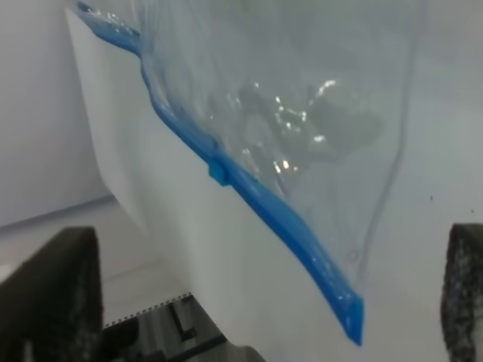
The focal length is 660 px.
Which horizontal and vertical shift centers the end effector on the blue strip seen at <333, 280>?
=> Right: 3.6 cm, then down: 12.6 cm.
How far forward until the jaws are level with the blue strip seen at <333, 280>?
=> 16.2 cm.
